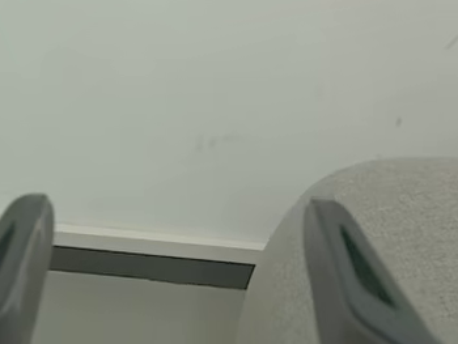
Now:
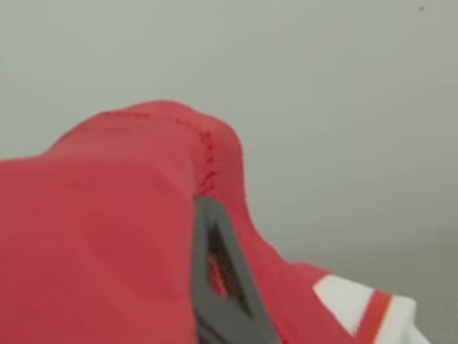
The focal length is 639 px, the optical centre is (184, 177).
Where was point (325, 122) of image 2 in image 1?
out of view
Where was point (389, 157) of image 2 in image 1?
out of view
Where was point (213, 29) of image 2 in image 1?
out of view
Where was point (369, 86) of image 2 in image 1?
out of view
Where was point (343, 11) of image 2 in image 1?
out of view
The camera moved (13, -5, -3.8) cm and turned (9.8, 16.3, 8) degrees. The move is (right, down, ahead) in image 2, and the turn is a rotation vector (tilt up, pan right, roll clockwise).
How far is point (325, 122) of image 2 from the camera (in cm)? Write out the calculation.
Same point in image 1: out of view, so can't triangulate
Depth ≈ 77.2 cm
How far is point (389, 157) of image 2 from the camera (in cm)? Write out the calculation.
Same point in image 1: out of view, so can't triangulate
Depth ≈ 81.4 cm
